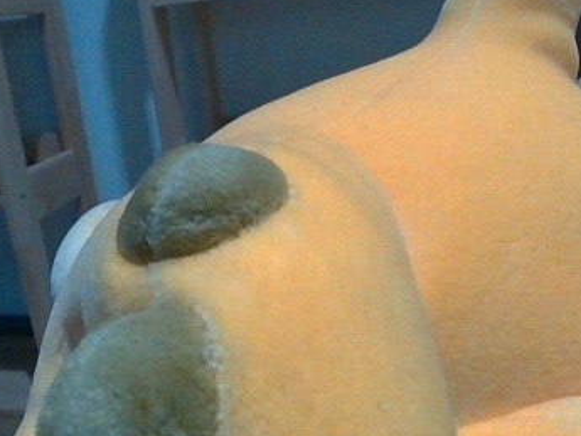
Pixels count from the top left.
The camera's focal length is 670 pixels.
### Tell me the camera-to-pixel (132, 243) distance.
Its depth is about 7.3 cm.

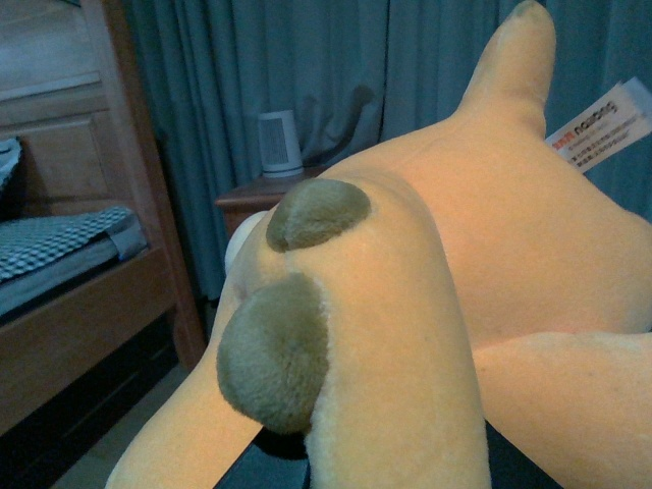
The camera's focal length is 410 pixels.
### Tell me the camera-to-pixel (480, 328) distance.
Its depth is about 10.7 cm.

